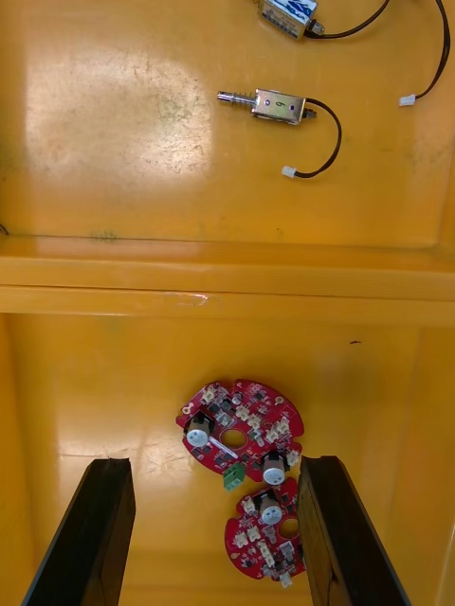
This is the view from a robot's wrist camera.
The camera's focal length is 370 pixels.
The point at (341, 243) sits 10 inches from the camera.
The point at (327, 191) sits 10 inches from the camera.
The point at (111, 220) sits 10 inches from the camera.
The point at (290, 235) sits 10 inches from the camera.
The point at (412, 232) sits 10 inches from the camera.
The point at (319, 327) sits 11 inches from the camera.
